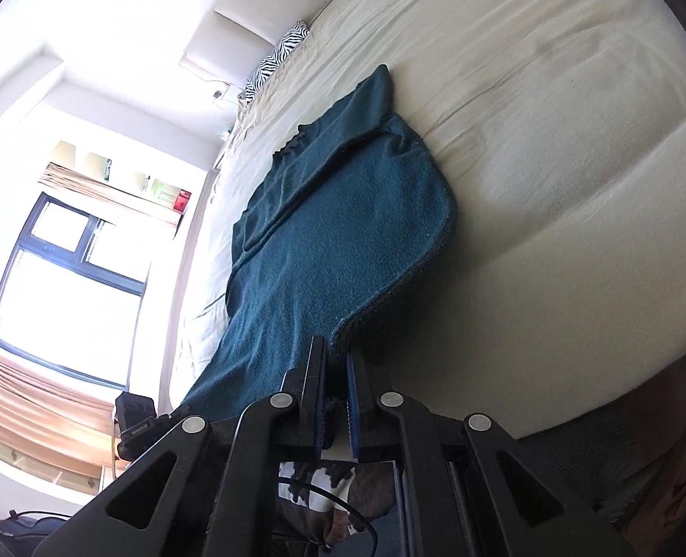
The distance from the camera to pixel column 315, row 278 is 36 centimetres.
The distance from the camera to pixel column 197, row 44 is 132 centimetres.
The distance from the camera to pixel column 524, row 193 is 18 centimetres.
The distance from the camera to pixel column 110, row 146 is 166 centimetres.
The distance from the camera to pixel column 288, row 276 is 41 centimetres.
The distance from the camera to pixel column 236, row 163 is 100 centimetres.
